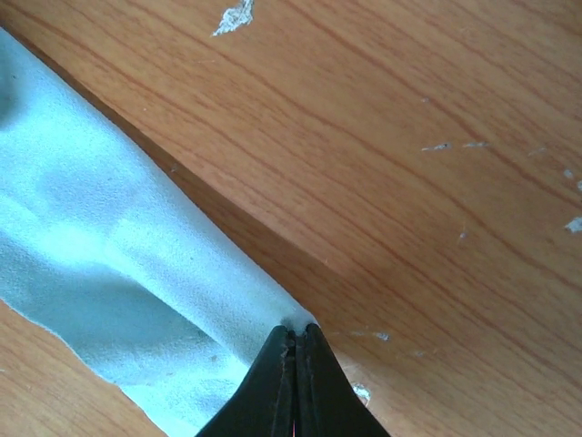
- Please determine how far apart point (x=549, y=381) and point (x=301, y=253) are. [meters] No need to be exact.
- About 0.07 m apart.
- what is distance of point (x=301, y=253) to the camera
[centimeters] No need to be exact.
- Point (x=301, y=253) sits about 10 cm away.
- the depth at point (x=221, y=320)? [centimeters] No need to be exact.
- I'd say 10 cm.
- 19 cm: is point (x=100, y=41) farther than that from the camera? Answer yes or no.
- No.
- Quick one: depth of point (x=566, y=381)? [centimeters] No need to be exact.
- The depth is 9 cm.
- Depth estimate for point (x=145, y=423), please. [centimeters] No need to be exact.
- Its depth is about 12 cm.
